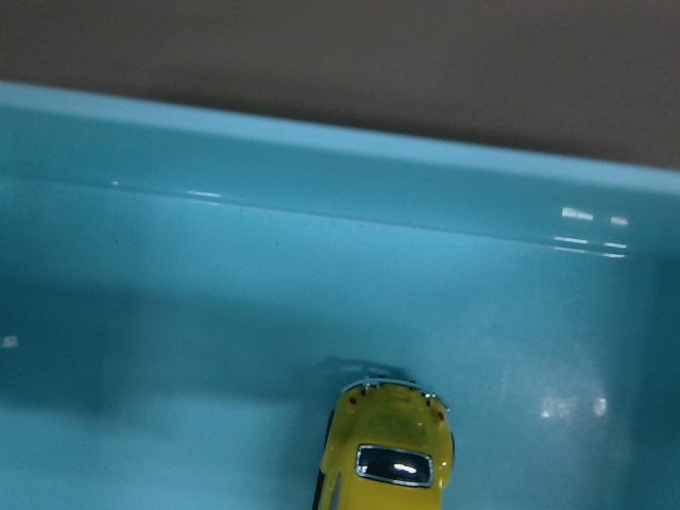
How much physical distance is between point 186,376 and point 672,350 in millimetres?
201

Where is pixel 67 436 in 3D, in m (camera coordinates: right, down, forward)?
(-0.114, 0.076, 0.204)

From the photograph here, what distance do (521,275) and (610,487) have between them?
0.096 meters

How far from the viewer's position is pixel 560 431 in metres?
0.203

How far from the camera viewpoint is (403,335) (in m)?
0.203

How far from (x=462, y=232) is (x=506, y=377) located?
63mm

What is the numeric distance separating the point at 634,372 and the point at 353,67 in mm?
172

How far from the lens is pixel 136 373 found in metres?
0.204

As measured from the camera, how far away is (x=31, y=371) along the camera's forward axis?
204 mm

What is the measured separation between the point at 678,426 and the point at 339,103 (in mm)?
192

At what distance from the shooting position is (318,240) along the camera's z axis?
0.203m

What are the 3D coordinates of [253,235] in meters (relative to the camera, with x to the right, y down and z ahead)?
(-0.036, -0.007, 0.203)

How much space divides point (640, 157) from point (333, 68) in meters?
0.133

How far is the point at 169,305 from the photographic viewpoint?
0.203 meters

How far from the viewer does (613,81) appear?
0.664ft

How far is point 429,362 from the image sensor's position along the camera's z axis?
0.203 meters

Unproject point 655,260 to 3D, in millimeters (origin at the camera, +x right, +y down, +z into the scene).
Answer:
(130, 3, 202)

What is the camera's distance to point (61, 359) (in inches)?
8.01
